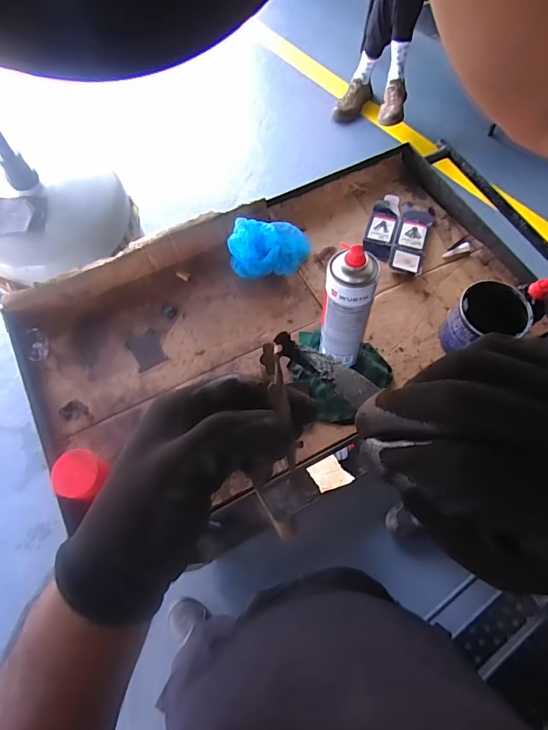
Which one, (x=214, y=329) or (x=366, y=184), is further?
(x=366, y=184)

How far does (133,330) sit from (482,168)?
6.715 ft

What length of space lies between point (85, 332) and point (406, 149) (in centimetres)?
70.1

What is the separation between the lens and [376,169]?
34.23 inches

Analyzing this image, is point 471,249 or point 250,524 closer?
point 471,249

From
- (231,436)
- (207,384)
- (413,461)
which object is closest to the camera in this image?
(413,461)

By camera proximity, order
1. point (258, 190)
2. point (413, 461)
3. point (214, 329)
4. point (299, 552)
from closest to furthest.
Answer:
point (413, 461)
point (214, 329)
point (299, 552)
point (258, 190)

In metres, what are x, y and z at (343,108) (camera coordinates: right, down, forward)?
(0.331, -1.223, 2.091)

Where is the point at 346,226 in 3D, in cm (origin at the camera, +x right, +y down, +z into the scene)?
(13.5, -25.8, 81.8)

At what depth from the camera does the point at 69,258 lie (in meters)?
1.01

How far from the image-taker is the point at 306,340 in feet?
2.36

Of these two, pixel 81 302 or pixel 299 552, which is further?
pixel 299 552

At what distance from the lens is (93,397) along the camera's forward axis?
697mm

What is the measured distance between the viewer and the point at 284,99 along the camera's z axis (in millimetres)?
2206

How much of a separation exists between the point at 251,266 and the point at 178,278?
0.13 metres

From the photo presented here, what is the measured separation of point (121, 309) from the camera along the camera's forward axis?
0.76 meters

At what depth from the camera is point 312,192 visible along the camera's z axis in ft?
2.75

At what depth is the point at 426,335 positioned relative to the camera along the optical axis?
28.55 inches

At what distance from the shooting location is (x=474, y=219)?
794mm

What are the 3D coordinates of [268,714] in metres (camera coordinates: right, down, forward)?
(-0.003, 0.229, 0.287)

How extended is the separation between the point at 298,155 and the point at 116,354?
1.75 metres

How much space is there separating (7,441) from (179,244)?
1.26m

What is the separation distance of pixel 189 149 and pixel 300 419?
2151mm
